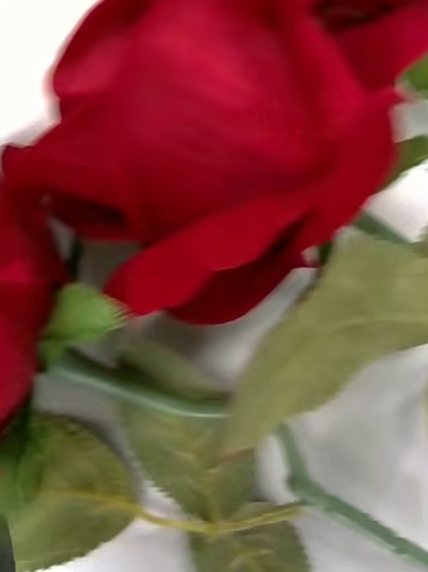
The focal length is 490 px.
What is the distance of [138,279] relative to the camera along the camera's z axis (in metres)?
0.086

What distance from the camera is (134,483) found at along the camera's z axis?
5.53 inches

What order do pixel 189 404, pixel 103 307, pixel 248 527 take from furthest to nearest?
pixel 248 527, pixel 189 404, pixel 103 307

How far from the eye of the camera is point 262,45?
0.080 m

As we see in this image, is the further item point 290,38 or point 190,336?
point 190,336

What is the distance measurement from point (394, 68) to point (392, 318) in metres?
0.056

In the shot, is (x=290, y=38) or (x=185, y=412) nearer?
(x=290, y=38)

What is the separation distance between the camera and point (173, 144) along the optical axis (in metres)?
0.081

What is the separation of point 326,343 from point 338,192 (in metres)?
0.039

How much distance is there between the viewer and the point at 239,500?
0.145 m

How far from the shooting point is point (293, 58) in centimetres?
8.2

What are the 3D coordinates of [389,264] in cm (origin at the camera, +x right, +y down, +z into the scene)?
(3.9, -0.5, 10.8)

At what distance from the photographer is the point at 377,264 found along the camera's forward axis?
10.7cm

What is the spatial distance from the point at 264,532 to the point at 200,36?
136 mm

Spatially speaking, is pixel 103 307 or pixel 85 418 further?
pixel 85 418

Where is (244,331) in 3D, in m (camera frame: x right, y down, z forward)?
(0.009, 0.013, 0.144)

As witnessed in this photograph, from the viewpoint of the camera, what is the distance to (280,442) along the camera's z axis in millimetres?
149

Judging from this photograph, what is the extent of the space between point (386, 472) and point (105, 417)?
0.298 feet

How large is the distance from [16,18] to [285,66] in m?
0.085

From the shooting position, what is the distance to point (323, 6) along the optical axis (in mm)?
120

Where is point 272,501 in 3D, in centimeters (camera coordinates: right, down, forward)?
(1.8, 6.6, 15.0)

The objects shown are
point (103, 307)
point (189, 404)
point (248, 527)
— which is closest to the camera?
point (103, 307)

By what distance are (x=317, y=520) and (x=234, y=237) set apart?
4.40 inches
